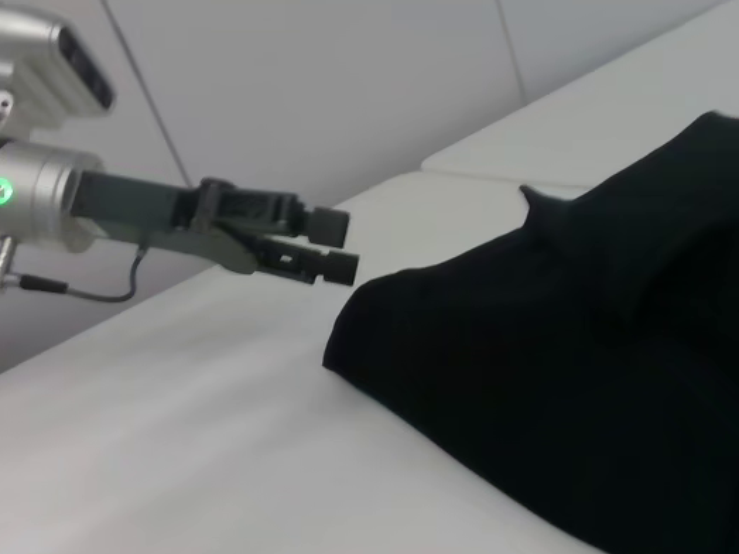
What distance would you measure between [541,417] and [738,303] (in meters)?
0.12

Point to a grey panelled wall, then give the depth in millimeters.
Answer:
(294, 41), 855 millimeters

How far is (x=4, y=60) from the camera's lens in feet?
1.66

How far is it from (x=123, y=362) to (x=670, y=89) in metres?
0.55

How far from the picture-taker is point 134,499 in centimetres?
46.4

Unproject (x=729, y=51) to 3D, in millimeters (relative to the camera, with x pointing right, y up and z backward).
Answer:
(366, 229, -860)

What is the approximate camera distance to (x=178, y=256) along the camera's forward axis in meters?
0.85

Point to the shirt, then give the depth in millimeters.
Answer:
(618,396), 389 millimeters

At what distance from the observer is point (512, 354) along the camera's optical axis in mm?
453

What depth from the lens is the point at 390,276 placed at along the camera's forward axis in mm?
580

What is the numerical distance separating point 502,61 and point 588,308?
559 mm

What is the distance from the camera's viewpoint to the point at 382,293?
0.56 meters

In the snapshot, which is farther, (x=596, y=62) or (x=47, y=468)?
(x=596, y=62)

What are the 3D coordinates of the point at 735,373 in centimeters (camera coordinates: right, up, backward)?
(16.1, -4.3, -37.5)

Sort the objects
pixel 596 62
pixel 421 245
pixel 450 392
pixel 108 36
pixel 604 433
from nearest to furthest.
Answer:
pixel 604 433, pixel 450 392, pixel 421 245, pixel 108 36, pixel 596 62

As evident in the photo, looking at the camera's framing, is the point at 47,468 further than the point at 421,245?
No

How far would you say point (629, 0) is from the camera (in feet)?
3.32

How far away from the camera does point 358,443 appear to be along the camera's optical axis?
1.420ft

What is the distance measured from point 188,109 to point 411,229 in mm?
272
